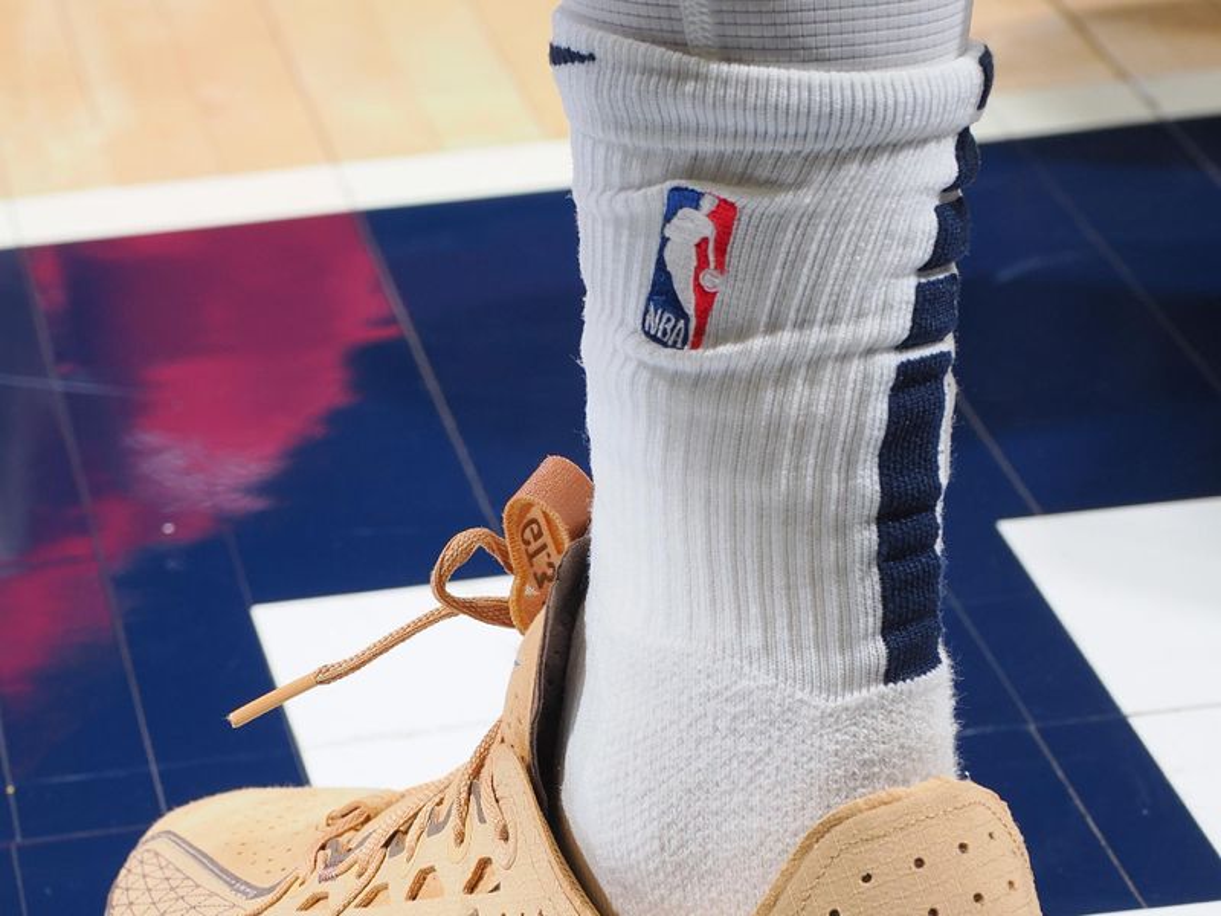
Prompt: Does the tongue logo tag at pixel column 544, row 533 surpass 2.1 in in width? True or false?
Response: False.

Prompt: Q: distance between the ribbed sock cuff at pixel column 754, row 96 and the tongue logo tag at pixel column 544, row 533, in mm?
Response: About 228 mm.

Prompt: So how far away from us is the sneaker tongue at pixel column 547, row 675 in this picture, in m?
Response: About 0.908 m.

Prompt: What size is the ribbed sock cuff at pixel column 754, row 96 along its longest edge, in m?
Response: About 0.107 m.

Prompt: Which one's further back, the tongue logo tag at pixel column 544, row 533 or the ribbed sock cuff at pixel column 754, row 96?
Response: The tongue logo tag.

